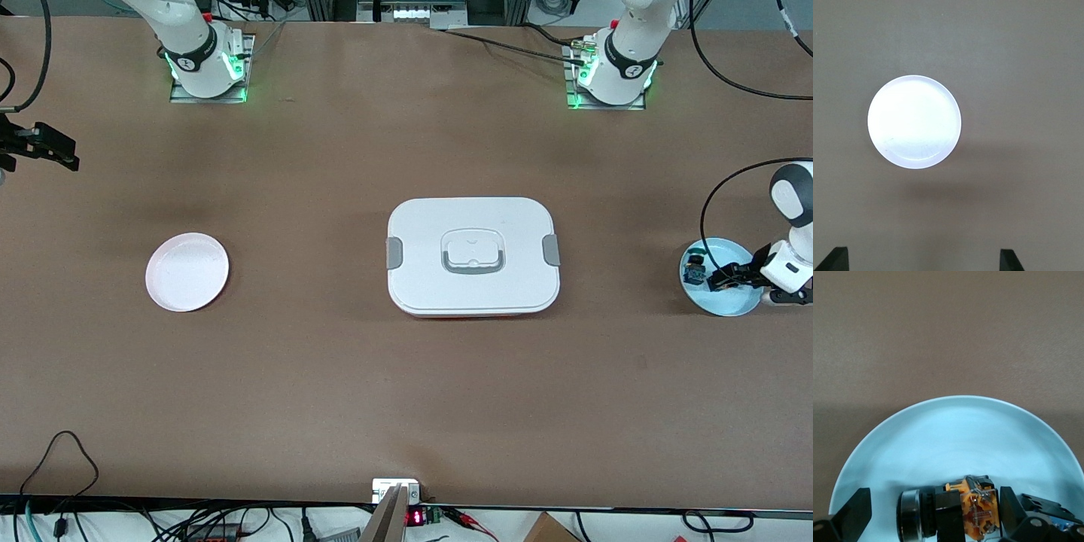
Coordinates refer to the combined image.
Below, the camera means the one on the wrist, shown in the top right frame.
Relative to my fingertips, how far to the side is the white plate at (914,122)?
44 mm to the left
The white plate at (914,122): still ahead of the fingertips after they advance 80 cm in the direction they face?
no
